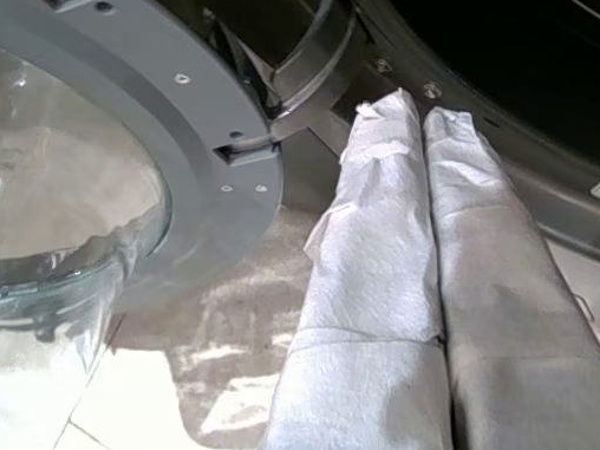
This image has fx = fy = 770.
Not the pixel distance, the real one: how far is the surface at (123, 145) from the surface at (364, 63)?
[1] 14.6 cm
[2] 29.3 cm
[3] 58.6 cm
1
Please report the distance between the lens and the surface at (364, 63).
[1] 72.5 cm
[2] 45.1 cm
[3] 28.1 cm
2
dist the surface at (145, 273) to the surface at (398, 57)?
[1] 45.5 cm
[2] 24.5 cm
2
